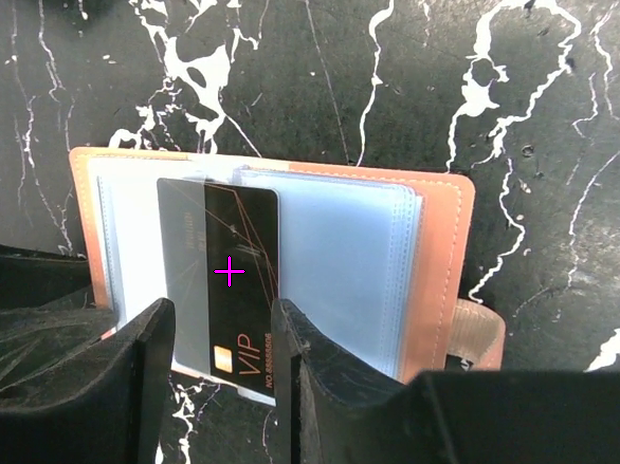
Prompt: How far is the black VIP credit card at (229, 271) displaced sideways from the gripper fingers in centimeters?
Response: 0.2 to the right

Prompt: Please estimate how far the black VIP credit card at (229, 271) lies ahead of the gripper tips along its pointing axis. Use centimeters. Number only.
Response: 2.7

